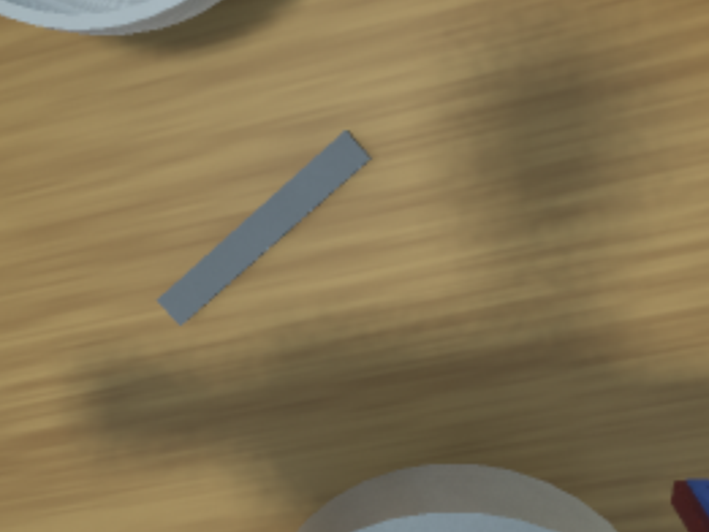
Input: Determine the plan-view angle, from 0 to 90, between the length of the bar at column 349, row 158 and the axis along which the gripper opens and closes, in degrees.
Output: 40
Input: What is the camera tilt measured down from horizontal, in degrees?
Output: 78
